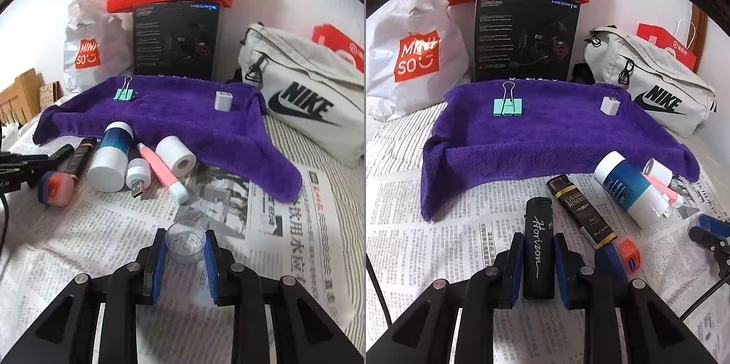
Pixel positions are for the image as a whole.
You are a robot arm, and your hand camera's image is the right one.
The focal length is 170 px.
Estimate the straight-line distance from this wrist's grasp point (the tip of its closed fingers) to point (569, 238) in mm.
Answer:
25

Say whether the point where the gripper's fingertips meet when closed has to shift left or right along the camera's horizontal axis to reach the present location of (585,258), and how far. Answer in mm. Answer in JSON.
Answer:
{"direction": "right", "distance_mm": 37}

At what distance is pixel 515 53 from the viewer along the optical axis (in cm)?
27.8

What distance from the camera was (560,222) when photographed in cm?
13.9

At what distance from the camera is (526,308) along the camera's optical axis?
89 mm

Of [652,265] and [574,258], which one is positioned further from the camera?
[652,265]

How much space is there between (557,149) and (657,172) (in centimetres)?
12.1

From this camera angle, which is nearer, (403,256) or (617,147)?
(403,256)

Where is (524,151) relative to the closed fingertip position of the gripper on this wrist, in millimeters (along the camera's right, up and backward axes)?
(-12, 70, -14)

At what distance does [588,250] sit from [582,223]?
2.2cm

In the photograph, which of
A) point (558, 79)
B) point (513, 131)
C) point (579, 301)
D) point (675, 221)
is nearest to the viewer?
point (579, 301)

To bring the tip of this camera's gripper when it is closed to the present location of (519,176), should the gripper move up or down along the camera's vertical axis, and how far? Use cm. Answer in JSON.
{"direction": "up", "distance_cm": 4.9}

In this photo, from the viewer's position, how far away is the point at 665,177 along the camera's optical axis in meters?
0.17

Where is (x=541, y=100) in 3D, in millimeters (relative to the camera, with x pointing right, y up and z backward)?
(-10, 148, -287)

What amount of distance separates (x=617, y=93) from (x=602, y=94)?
3.6 centimetres

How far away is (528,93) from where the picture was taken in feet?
0.93

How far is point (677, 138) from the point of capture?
0.32 m

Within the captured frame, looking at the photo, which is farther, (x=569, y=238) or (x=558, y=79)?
(x=558, y=79)

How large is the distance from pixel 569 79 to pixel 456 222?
0.47 metres

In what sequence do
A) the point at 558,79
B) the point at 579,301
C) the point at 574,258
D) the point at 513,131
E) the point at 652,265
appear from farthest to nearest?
1. the point at 558,79
2. the point at 513,131
3. the point at 652,265
4. the point at 574,258
5. the point at 579,301

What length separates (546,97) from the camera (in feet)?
0.96

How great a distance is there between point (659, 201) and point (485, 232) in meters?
0.15

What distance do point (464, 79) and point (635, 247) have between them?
1.303 feet

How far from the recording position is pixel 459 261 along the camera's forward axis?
0.340 ft

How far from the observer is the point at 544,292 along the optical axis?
93 millimetres

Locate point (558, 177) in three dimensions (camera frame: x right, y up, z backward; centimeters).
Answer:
(1.0, 0.5, -16.0)

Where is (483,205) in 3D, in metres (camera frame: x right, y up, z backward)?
(-0.055, -0.020, -0.139)
